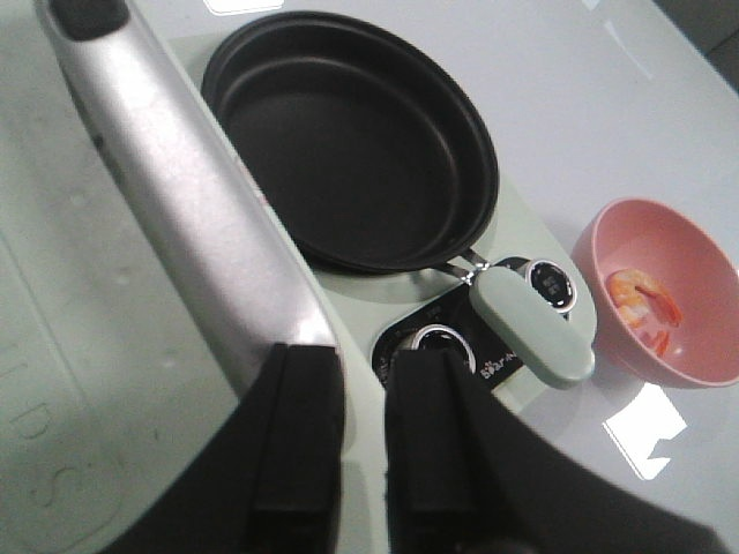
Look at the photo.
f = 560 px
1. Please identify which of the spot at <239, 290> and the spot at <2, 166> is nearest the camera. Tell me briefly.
Pretty sure it's the spot at <239, 290>.
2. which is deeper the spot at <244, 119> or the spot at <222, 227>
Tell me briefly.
The more distant is the spot at <244, 119>.
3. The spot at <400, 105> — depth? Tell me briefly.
It's about 350 mm away.
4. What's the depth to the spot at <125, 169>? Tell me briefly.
I'd say 135 mm.
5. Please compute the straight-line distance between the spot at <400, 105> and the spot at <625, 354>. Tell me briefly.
That's roughly 202 mm.
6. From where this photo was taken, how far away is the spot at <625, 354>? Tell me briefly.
Close to 338 mm.
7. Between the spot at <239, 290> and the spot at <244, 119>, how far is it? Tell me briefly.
Around 186 mm.
